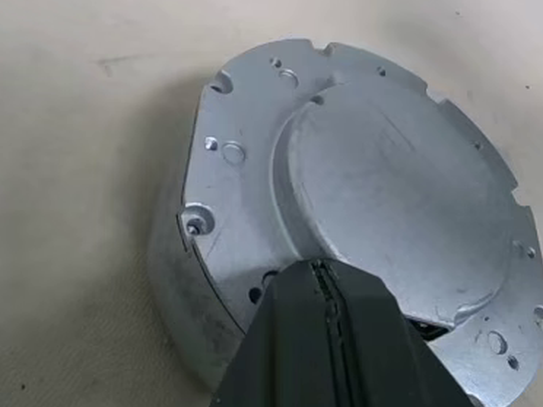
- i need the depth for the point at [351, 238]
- 10.7 cm
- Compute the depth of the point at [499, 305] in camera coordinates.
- 12.3 cm
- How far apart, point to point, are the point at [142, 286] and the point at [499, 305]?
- 7.7 cm
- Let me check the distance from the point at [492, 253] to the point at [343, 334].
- 6.6 cm
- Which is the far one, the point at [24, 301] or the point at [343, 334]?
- the point at [24, 301]
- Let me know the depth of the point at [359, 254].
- 10.7 cm
